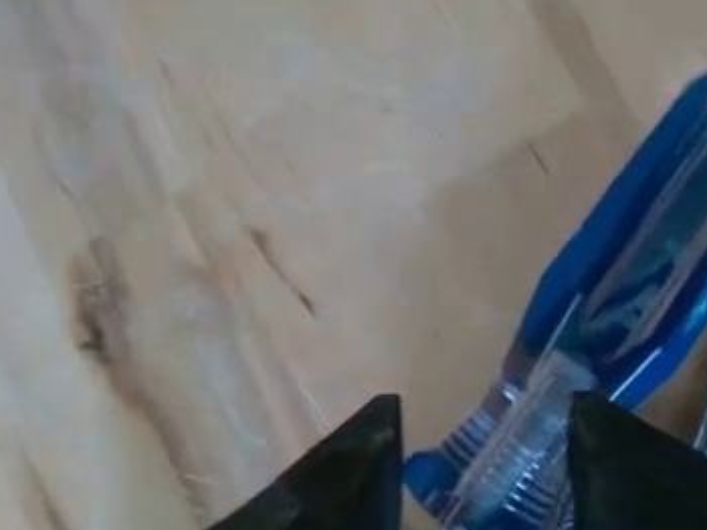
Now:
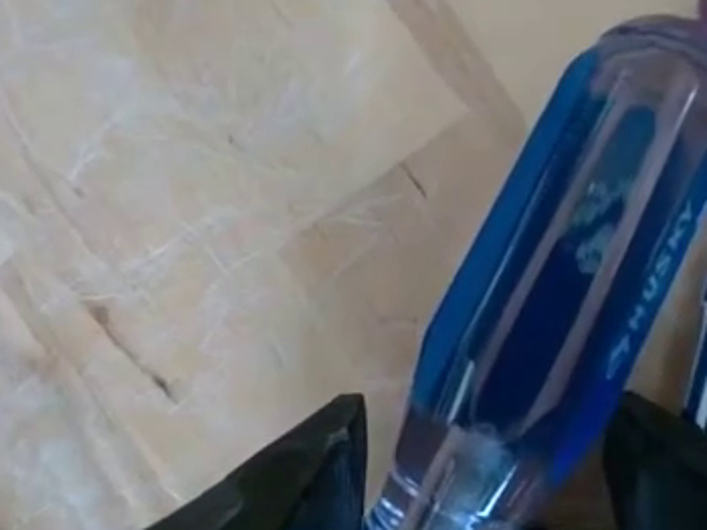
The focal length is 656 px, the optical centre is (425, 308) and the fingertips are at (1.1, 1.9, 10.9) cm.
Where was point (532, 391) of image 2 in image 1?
[623, 333]
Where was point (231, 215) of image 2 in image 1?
[380, 169]
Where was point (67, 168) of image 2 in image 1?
[246, 117]
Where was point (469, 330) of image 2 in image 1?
[576, 283]
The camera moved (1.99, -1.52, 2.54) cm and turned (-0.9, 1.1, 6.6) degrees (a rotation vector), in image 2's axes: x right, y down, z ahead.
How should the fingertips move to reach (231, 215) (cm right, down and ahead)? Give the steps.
In image 1: (380, 169)
Lens distortion: small
Without the rotation = (380, 169) rotated by (0.9, -1.1, -6.6) degrees = (351, 165)
Parallax in x = 351 − 231 = 120 px
Pixels from centre = 351 − 425 = -74 px
Depth = (focal length × move right − pixels from centre × move ahead) / parallax = (656 × 1.99 − (-74) × 2.54) / 120 = (1305.44 − (-187.96)) / 120 = 1493.4 / 120 = 12.4 cm
Right of the camera = (x − centre x) × depth / focal length = (231 − 425) × 12.4 / 656 = -3.7 cm
Down from the camera = (y − centre y) × depth / focal length = (215 − 308) × 12.4 / 656 = -1.8 cm
From the fingertips = (right, down, depth) − fingertips = (-3.7, -1.8, 12.4) − (1.1, 1.9, 10.9) = (-4.8, -3.7, 1.5) cm
Between the fingers? no
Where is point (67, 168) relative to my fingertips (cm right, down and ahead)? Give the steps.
In image 1: (246, 117)
Lens distortion: small
Without the rotation = (246, 117) rotated by (0.9, -1.1, -6.6) degrees = (210, 127)
Parallax in x = 210 − 67 = 143 px
Pixels from centre = 210 − 425 = -215 px
Depth = (focal length × move right − pixels from centre × move ahead) / parallax = (656 × 1.99 − (-215) × 2.54) / 143 = (1305.44 − (-546.1)) / 143 = 1851.54 / 143 = 12.9 cm
Right of the camera = (x − centre x) × depth / focal length = (67 − 425) × 12.9 / 656 = -7.0 cm
Down from the camera = (y − centre y) × depth / focal length = (168 − 308) × 12.9 / 656 = -2.8 cm
From the fingertips = (right, down, depth) − fingertips = (-7.0, -2.8, 12.9) − (1.1, 1.9, 10.9) = (-8.1, -4.7, 2.0) cm
Between the fingers? no
